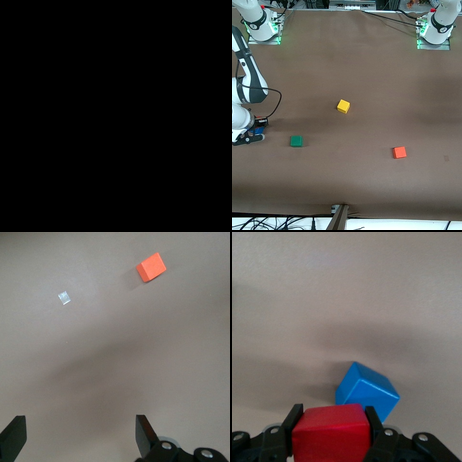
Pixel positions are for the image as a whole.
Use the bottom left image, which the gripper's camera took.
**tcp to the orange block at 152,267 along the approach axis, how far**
32.3 cm.

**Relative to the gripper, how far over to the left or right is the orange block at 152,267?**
Right 16.0 cm.

